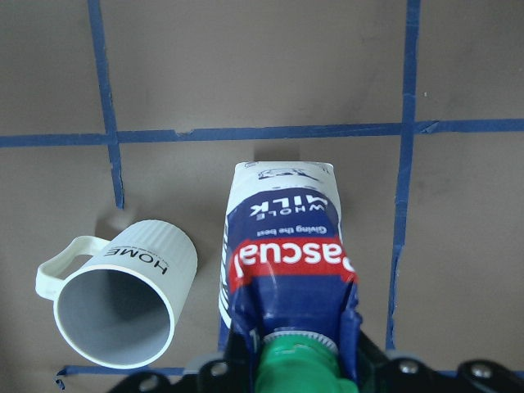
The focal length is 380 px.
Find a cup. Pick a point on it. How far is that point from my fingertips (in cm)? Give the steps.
Where the fingertips would meet: at (292, 336), depth: about 16.0 cm
Cup: at (117, 307), depth: about 31.7 cm
Forward = object depth - fingertip depth = 31.7 - 16.0 = 15.7 cm
Right of the fingertips: about -13.6 cm
Down from the fingertips: about 3.5 cm
Total distance = sqrt(forward^2 + right^2 + down^2) = sqrt(15.7^2 + (-13.6)^2 + 3.5^2) = 21.1 cm
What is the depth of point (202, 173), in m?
0.323
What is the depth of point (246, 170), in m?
0.258
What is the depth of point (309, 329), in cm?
13.1
